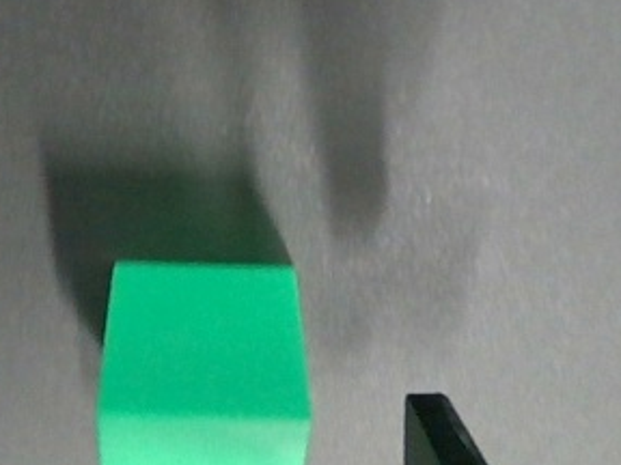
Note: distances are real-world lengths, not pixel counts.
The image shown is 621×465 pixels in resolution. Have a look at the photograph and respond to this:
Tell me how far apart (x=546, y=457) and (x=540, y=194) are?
0.08 meters

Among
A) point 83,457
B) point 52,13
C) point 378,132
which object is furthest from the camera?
point 83,457

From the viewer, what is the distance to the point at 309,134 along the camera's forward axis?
0.14 m

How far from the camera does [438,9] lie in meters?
0.13

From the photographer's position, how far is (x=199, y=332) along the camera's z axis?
14.8 cm

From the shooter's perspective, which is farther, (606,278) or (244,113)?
(606,278)

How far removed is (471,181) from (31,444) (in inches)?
4.56

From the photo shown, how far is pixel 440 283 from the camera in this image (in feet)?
0.55

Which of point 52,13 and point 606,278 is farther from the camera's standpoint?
point 606,278

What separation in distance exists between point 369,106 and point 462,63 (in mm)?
16

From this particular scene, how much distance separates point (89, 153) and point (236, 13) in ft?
0.12

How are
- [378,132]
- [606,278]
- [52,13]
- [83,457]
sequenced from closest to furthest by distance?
[52,13] → [378,132] → [606,278] → [83,457]

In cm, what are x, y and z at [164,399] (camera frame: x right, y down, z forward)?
(-2.4, 2.7, 13.8)

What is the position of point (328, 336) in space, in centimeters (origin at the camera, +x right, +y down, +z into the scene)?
(0.3, 2.1, 17.5)

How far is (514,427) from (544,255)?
0.05m

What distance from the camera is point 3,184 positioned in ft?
0.46

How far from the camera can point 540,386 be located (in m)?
0.19

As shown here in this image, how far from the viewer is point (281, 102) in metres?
0.14

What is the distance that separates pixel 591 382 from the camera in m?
0.19

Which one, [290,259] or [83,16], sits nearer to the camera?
[83,16]

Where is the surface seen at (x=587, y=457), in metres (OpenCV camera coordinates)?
(0.064, 0.052, 0.211)

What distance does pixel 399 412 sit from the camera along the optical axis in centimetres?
19.4
